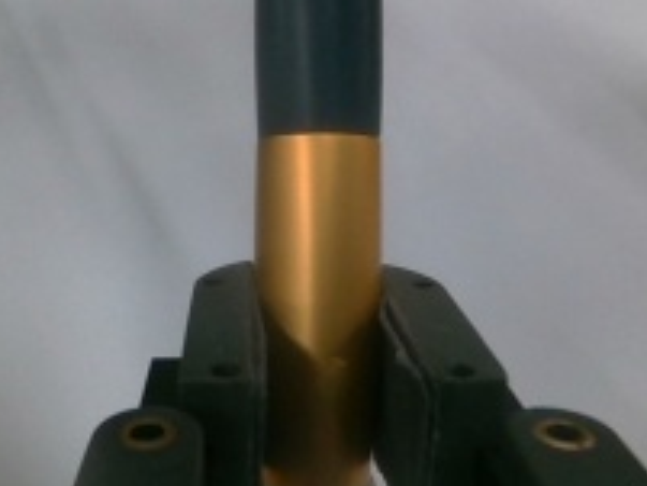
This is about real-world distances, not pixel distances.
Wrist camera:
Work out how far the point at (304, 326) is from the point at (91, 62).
26 cm
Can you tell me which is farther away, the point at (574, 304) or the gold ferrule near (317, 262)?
The point at (574, 304)
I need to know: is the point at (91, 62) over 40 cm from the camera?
No
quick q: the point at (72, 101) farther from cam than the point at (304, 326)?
Yes
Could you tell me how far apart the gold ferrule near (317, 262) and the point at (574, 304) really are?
16 cm
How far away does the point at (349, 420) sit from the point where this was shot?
8 cm
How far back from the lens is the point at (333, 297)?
8 cm
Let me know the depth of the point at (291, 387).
8 cm
